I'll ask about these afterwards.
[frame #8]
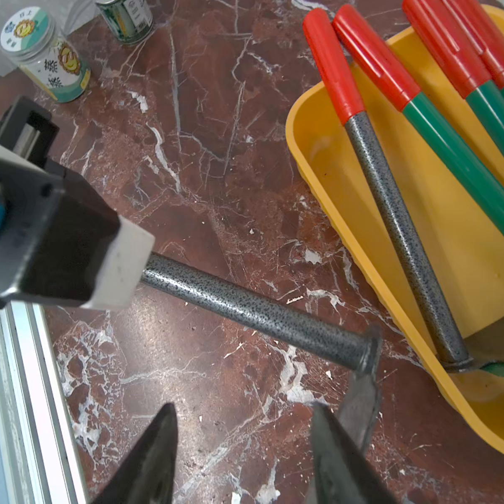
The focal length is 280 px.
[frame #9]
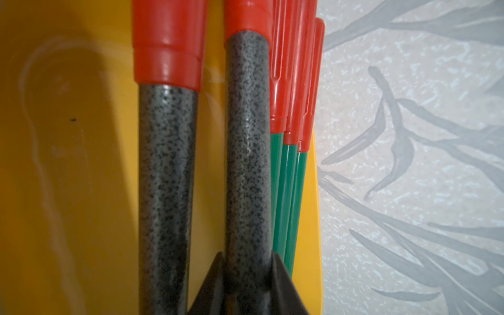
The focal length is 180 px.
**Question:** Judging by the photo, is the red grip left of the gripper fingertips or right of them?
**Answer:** Left.

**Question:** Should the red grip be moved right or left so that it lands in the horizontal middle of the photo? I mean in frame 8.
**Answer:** Left.

